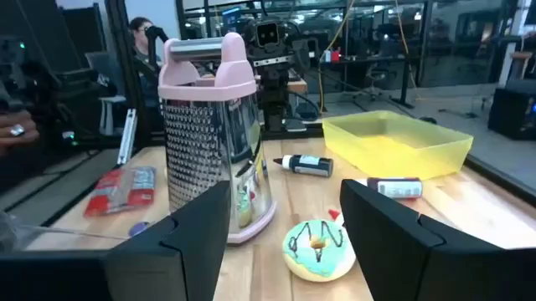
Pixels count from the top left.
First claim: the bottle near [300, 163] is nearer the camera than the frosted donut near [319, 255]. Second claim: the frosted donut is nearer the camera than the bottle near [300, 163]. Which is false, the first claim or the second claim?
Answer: the first claim
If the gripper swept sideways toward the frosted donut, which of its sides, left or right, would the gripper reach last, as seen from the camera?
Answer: right
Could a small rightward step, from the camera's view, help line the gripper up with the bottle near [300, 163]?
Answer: yes
